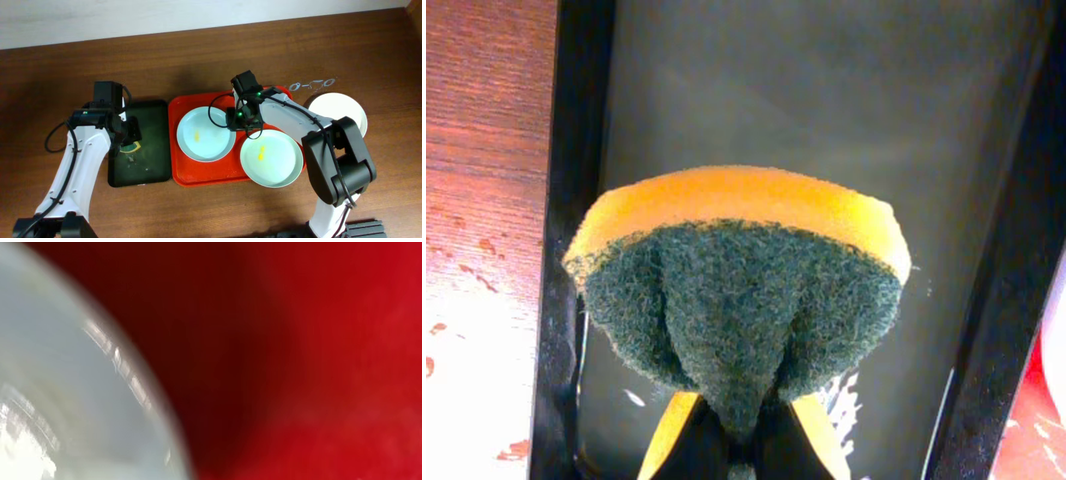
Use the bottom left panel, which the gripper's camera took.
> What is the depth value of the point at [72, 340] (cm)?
About 10.3cm.
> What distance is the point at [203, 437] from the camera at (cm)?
Depth: 10.7cm.
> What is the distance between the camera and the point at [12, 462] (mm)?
About 119mm from the camera.
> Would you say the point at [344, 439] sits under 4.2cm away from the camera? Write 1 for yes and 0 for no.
0
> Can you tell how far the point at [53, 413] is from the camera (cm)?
11.1cm or so.
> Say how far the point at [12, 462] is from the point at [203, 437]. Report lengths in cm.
Estimated: 6.3cm.
